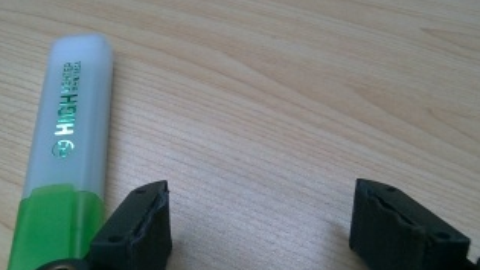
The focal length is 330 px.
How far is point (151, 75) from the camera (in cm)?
14.8
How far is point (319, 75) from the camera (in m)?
0.148
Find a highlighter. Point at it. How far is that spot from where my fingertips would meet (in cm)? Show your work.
Where the fingertips would meet: pixel (258, 199), depth: about 11.2 cm
Highlighter: pixel (58, 221), depth: about 9.6 cm
Ahead = object depth - fingertip depth = 9.6 - 11.2 = -1.6 cm
Right of the fingertips: about -5.9 cm
Down from the fingertips: about 0.6 cm
Distance = sqrt(ahead^2 + right^2 + down^2) = sqrt((-1.6)^2 + (-5.9)^2 + 0.6^2) = 6.1 cm
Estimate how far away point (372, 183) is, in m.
0.085
